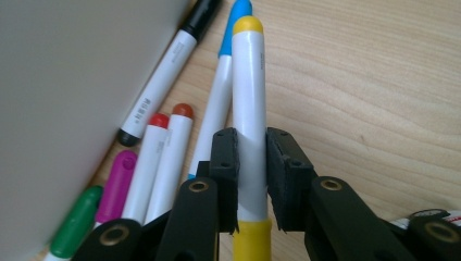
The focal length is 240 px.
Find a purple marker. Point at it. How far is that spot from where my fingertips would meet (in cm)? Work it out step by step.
Where the fingertips would meet: at (248, 144), depth ≈ 11.2 cm
Purple marker: at (117, 185), depth ≈ 14.9 cm
Ahead = object depth - fingertip depth = 14.9 - 11.2 = 3.7 cm
Right of the fingertips ≈ -8.0 cm
Down from the fingertips ≈ 2.8 cm
Straight-line distance = √(ahead² + right² + down²) = √(3.7² + (-8.0)² + 2.8²) = 9.2 cm
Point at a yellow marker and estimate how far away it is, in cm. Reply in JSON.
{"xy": [251, 239], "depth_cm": 8.9}
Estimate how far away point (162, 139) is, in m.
0.15
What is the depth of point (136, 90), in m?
0.16
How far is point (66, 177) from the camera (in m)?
0.14
